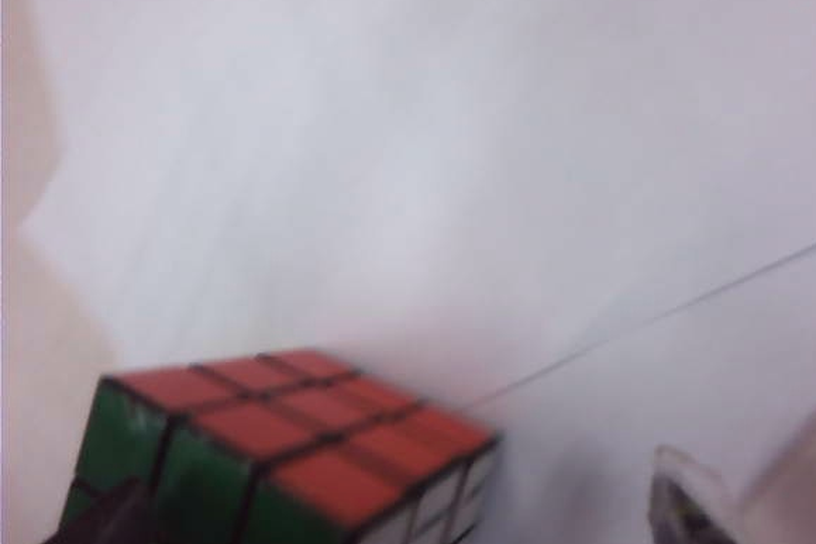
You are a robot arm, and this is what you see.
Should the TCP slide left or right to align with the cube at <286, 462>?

Hmm, left.

